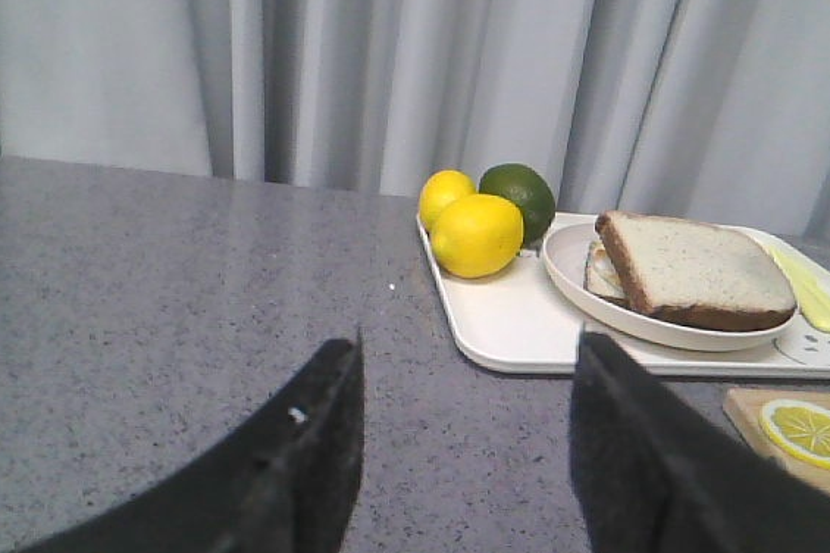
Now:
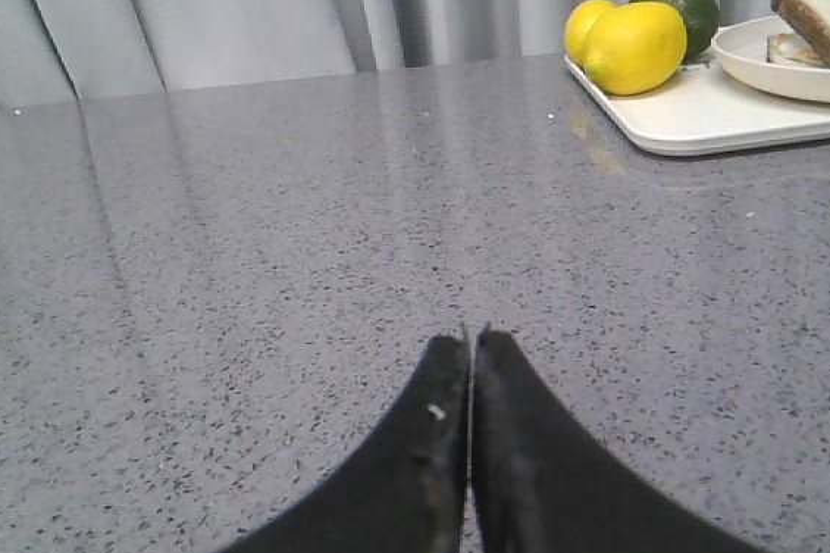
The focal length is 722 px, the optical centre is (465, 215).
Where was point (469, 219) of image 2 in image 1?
hidden
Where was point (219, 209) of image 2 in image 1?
[34, 353]
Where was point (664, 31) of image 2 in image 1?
[503, 232]
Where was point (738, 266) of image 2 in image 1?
[518, 525]
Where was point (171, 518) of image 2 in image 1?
out of view
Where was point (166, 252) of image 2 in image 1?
out of view
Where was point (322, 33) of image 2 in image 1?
[184, 132]
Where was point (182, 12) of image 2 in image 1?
[36, 81]
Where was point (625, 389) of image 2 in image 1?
out of view
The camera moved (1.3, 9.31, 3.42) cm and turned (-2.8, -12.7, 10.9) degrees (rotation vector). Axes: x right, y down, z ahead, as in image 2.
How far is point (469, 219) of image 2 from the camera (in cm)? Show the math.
In image 1: hidden, so can't triangulate
Depth by eye ≈ 36.6 cm
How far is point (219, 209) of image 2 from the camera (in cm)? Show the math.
In image 1: (34, 353)
Lens distortion: small
Corrected for the turn = (34, 353) rotated by (2.8, 12.7, -10.9) degrees = (257, 362)
Parallax in y = 362 − 209 = 153 px
Pixels from centre = 362 − 215 = 147 px
Depth = (focal length × move down − pixels from centre × move ahead) / parallax = (722 × 9.31 − 147 × 3.42) / 153 = (6721.82 − 502.74) / 153 = 6219.08 / 153 = 40.6 cm
